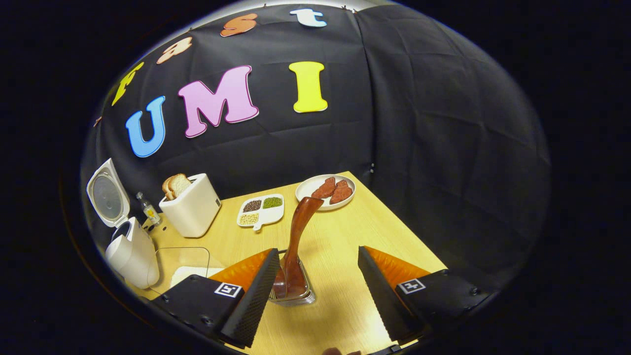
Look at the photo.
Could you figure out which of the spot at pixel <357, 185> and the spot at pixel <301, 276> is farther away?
spot at pixel <357, 185>
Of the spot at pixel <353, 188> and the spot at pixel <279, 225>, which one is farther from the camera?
spot at pixel <353, 188>
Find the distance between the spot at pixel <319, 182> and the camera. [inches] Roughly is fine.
23
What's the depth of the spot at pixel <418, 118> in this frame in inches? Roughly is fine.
22
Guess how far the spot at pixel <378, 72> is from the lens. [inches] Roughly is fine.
23
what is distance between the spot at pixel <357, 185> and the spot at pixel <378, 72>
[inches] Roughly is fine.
27
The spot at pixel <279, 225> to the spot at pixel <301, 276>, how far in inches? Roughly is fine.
10
